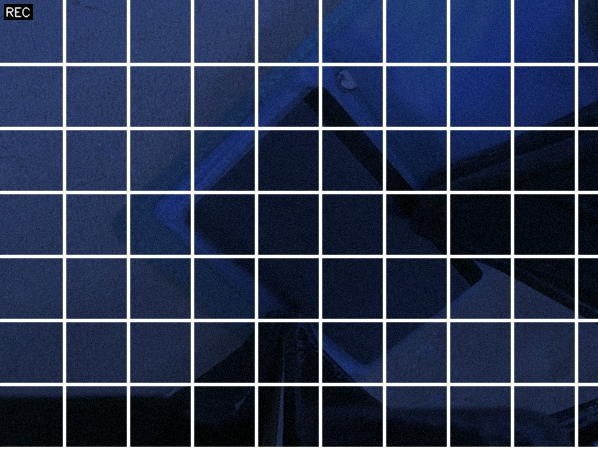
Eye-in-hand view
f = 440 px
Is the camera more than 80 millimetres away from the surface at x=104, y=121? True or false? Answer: True.
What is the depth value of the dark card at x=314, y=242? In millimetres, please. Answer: 142
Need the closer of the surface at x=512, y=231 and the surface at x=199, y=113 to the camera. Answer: surface at x=512, y=231
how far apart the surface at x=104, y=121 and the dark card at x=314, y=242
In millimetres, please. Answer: 71
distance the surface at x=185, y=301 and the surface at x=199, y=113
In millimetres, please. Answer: 59
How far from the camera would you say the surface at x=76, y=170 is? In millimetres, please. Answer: 128
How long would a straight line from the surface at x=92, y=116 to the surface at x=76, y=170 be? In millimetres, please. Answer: 16
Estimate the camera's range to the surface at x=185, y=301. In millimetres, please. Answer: 143
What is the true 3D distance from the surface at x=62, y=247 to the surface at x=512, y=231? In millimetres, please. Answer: 125
